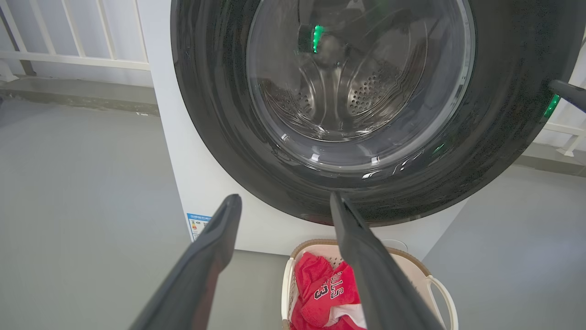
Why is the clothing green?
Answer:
The clothing isn't green; it's mostly red.
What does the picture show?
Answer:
A gripper points toward a white front-loading washing machine, with a light-coloured basket holding red clothing on the grey floor below.
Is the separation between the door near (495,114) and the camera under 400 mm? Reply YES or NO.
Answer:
YES.
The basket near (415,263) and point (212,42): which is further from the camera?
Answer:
The basket near (415,263).
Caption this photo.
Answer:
Gripper at a washing machine with laundry
